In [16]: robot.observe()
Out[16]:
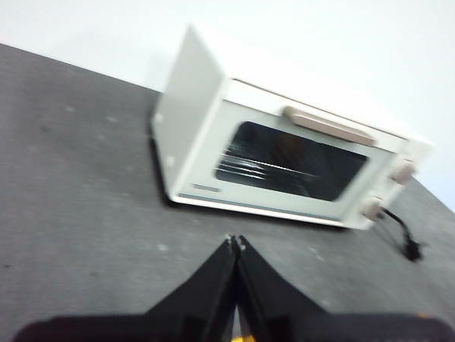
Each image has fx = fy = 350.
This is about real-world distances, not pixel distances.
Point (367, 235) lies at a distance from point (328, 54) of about 44 centimeters.
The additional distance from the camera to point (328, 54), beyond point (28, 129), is 35 centimeters.
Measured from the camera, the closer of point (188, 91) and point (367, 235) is point (188, 91).
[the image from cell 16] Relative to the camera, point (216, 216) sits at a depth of 50 centimeters.
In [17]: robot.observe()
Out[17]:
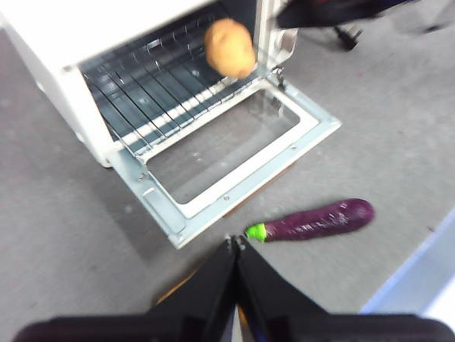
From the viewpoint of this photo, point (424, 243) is 45 centimeters away.
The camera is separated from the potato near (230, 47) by 48 centimeters.
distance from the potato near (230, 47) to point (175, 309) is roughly 44 centimeters
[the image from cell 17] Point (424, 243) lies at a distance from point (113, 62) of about 52 centimeters.
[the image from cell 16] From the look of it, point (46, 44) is 68 centimeters from the camera.
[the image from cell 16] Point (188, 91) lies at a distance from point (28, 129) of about 23 centimeters.
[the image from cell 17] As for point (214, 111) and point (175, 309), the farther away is point (214, 111).
